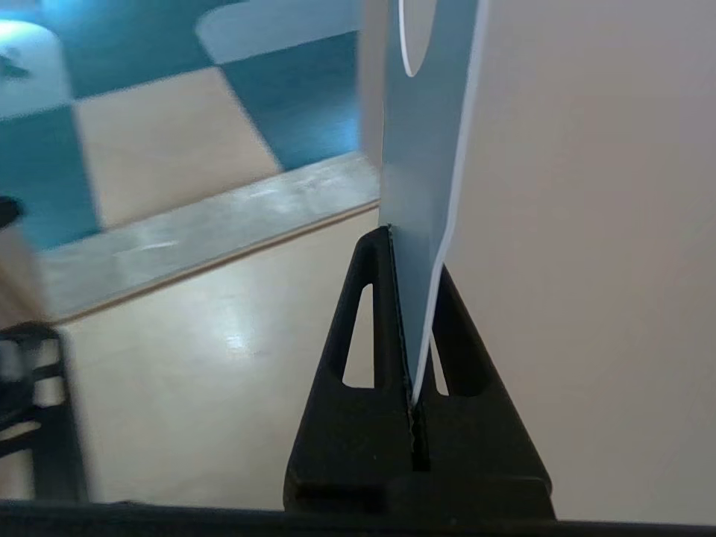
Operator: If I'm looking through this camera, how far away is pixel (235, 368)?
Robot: ~1.051 metres
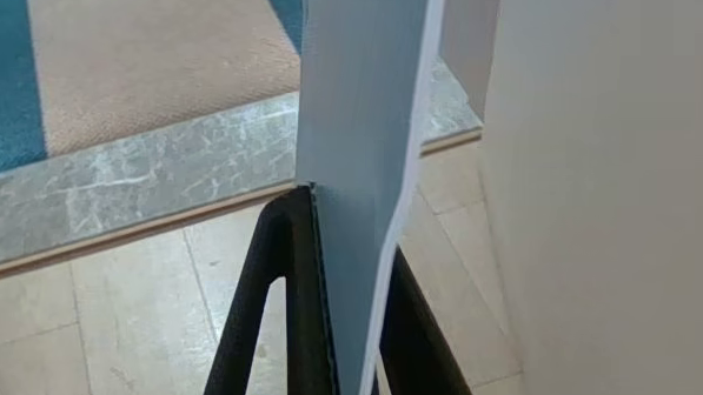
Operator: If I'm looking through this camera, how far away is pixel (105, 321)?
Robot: ~1.120 metres
